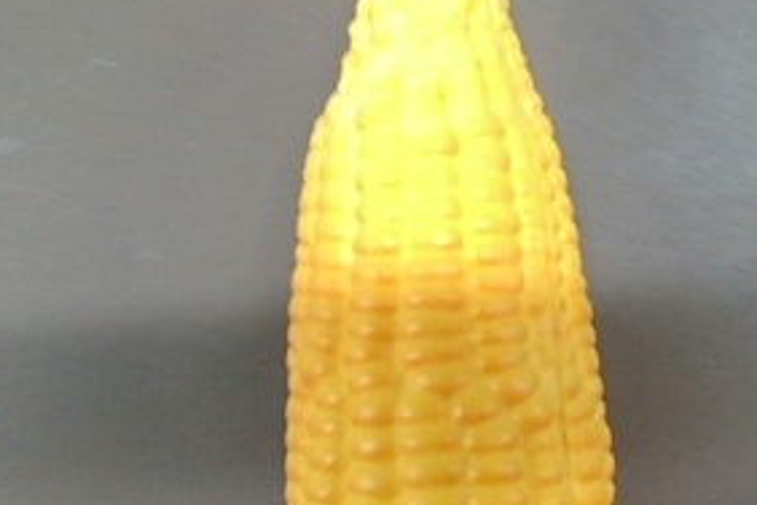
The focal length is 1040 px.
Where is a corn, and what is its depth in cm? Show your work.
Pixel: (449, 449)
Edges: (288, 409), (602, 409)
Apparent size = 602 − 288 = 314 px
True size ≈ 4.3 cm
Distance = focal length × true size ÷ apparent size = 1040 × 4.3 ÷ 314 = 14.2 cm
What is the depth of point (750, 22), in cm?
17.7
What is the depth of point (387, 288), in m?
0.135
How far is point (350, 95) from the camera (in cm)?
13.9
